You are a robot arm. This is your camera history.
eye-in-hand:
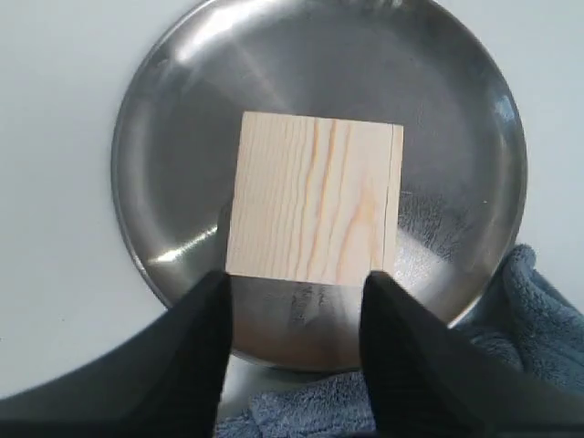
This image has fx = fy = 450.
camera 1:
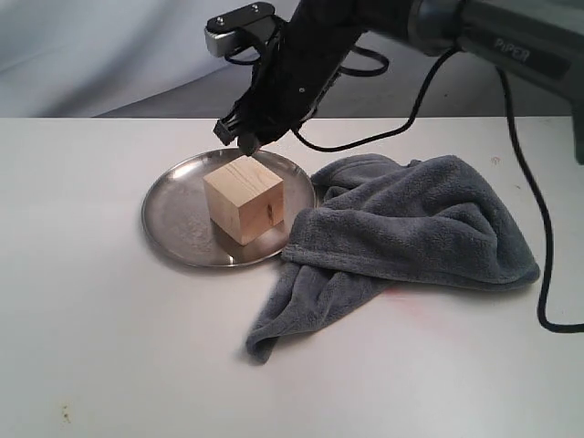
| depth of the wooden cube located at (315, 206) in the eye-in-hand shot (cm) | 21 |
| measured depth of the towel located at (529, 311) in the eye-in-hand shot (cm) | 24 |
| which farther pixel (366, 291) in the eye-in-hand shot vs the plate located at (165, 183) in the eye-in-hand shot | plate located at (165, 183) in the eye-in-hand shot |
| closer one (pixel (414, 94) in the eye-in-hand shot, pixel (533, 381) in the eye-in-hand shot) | pixel (533, 381) in the eye-in-hand shot |
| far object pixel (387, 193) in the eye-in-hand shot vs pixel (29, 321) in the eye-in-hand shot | pixel (29, 321) in the eye-in-hand shot |
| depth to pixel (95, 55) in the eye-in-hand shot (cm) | 31 |
